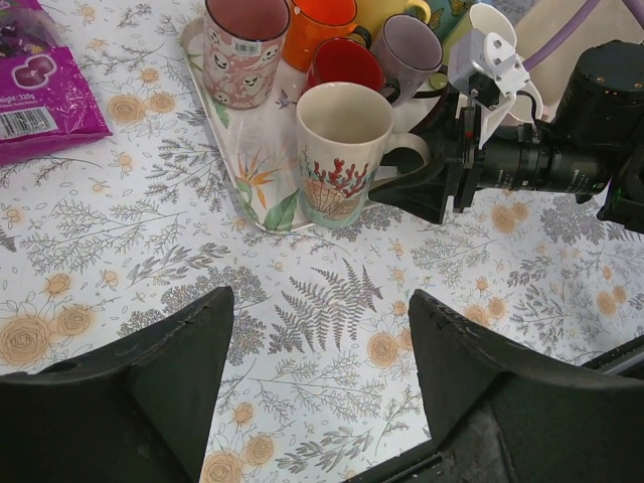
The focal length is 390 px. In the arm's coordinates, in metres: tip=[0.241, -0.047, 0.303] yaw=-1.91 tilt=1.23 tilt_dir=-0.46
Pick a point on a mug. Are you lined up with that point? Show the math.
Mug: at (343, 118)
Going straight down, the gripper lands at: (230, 352)
Gap right in the picture ≈ 0.081 m
Gap up in the picture ≈ 0.228 m
Picture right, in the arm's axes = (cos(yaw), sin(yaw)) = (cos(-1.91), sin(-1.91)) = (-0.333, -0.943)
Picture up, in the arm's axes = (-sin(yaw), cos(yaw)) = (0.943, -0.333)
Move = gap right × picture right + gap up × picture up = 0.081 × (-0.333, -0.943) + 0.228 × (0.943, -0.333) = (0.188, -0.152) m
Goal = tip + move = (0.241, -0.047) + (0.188, -0.152) = (0.429, -0.199) m
Length of the move = √(0.188² + (-0.152)²) = 0.242 m
Lined up (within 0.02 m)? 0.242 ≥ 0.02, so no
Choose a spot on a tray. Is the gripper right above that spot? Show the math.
Tray: at (256, 138)
Going straight down, the gripper lands at: (230, 352)
Gap right in the picture ≈ 0.008 m
Gap up in the picture ≈ 0.258 m
Picture right, in the arm's axes = (cos(yaw), sin(yaw)) = (cos(-1.91), sin(-1.91)) = (-0.333, -0.943)
Picture up, in the arm's axes = (-sin(yaw), cos(yaw)) = (0.943, -0.333)
Move = gap right × picture right + gap up × picture up = 0.008 × (-0.333, -0.943) + 0.258 × (0.943, -0.333) = (0.241, -0.093) m
Goal = tip + move = (0.241, -0.047) + (0.241, -0.093) = (0.482, -0.140) m
Length of the move = √(0.241² + (-0.093)²) = 0.258 m
Lined up (within 0.02 m)? 0.258 ≥ 0.02, so no
